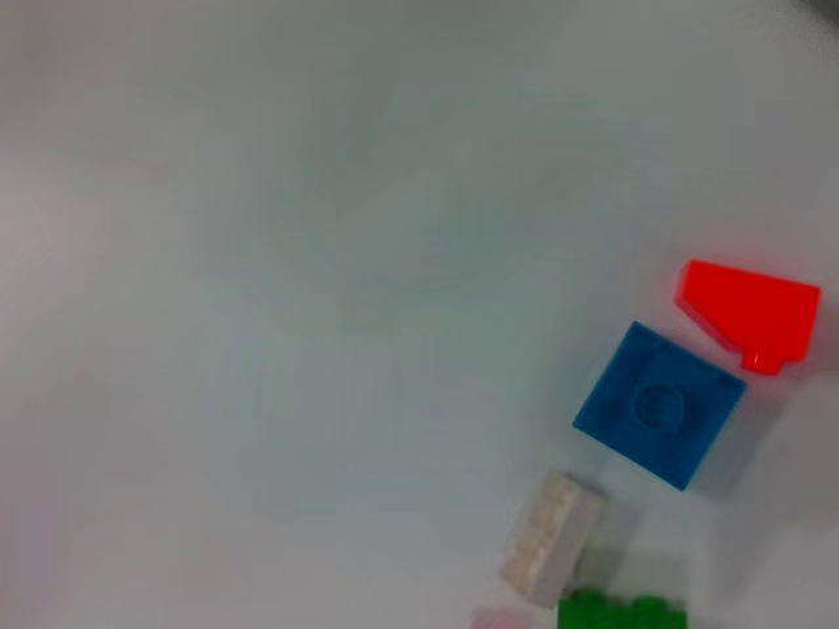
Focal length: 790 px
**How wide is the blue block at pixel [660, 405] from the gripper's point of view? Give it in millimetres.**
32 millimeters

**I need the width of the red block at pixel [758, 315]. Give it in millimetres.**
20 millimeters

